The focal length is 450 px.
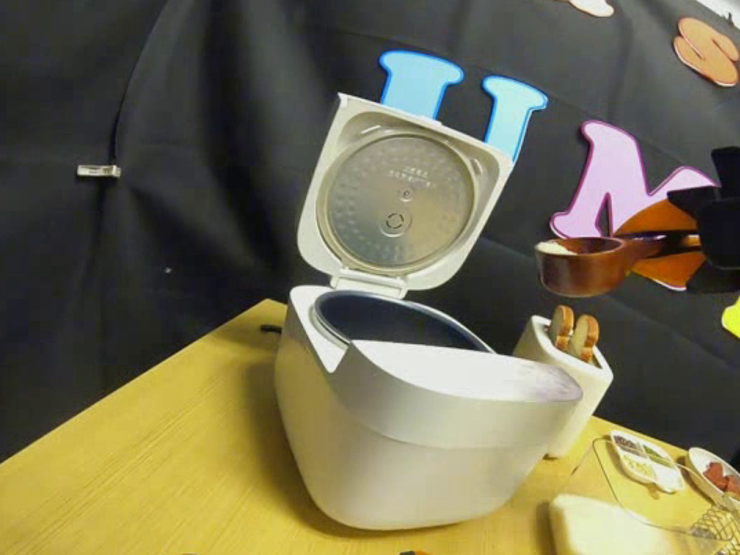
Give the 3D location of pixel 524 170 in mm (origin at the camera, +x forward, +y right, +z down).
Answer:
(810, 303, -248)

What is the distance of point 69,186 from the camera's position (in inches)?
27.44

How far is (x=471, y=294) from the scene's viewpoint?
0.844m

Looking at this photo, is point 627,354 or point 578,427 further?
point 627,354

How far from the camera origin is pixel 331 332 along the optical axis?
15.59 inches

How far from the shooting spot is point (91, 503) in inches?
10.05

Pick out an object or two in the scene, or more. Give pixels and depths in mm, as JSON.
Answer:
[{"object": "white rice cooker", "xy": [425, 416], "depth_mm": 280}]

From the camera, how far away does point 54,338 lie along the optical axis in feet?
2.412

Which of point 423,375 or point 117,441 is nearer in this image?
point 423,375

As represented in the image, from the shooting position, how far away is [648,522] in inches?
17.61

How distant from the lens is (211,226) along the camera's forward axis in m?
0.858

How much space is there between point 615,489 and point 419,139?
24.09 inches

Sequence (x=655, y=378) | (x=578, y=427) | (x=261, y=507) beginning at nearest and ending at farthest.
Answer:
(x=261, y=507) → (x=578, y=427) → (x=655, y=378)

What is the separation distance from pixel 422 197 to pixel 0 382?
823 millimetres

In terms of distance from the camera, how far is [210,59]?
0.803 meters

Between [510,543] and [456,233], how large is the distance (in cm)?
42.5

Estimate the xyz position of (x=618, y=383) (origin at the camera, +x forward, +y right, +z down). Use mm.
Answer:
(805, 533, 218)

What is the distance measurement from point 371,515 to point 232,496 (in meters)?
0.127
